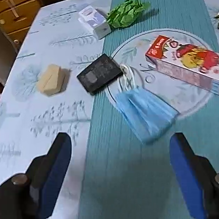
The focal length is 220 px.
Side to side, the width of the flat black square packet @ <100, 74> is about 0.073 m.
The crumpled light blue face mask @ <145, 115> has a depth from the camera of 0.302 m.
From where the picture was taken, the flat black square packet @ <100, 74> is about 0.380 m away.
